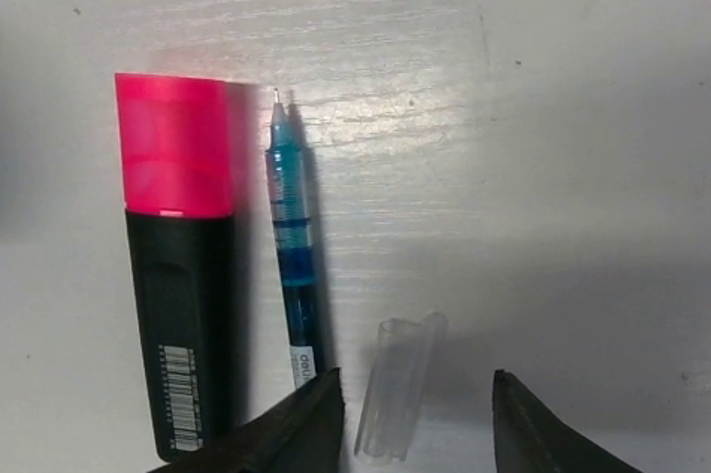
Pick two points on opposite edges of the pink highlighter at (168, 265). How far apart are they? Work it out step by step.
Real size ≈ 2.4 cm
Edge pixels: (134, 268), (232, 261)
Size in the image = √((232 − 134)² + (268 − 261)²) = 98 px
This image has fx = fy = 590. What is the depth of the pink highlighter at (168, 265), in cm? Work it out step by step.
Depth = focal length × real size ÷ size in the image = 590 × 2.4 ÷ 98 = 14.4 cm
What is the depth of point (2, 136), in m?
0.157
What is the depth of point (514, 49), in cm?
13.5
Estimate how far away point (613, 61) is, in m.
0.133
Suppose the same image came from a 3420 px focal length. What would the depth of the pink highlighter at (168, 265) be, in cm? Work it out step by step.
Depth = focal length × real size ÷ size in the image = 3420 × 2.4 ÷ 98 = 83.8 cm
